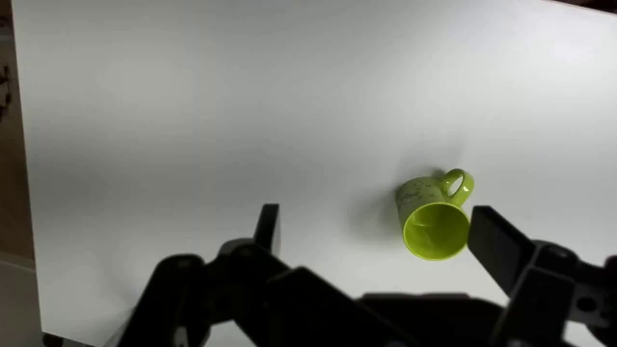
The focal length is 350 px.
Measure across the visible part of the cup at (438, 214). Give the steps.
Real size ~ 11.2 cm
Opposite edges: (431, 177), (448, 257)
Size in pixels = sqrt((448 - 431)**2 + (257 - 177)**2) = 82 px
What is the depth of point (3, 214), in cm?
178.9
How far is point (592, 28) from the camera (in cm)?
43.1
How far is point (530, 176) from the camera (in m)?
0.51
